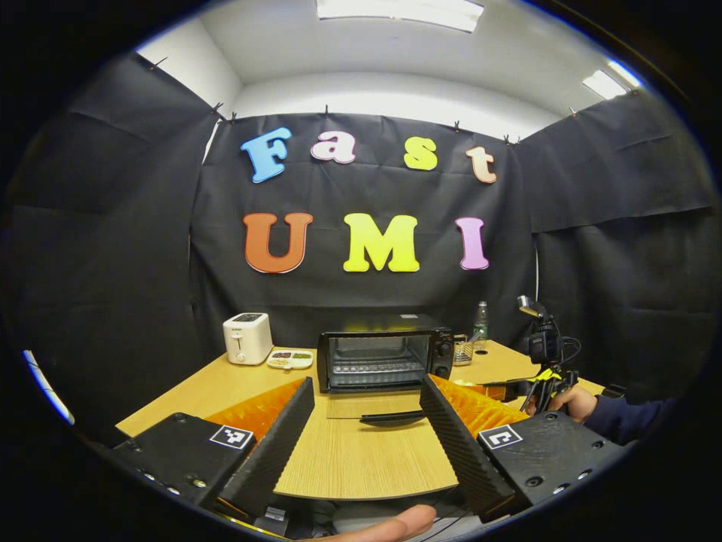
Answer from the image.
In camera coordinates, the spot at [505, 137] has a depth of 1.232 m.
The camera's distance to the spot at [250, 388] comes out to 0.529 m.
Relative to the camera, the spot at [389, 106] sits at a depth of 1.182 m.
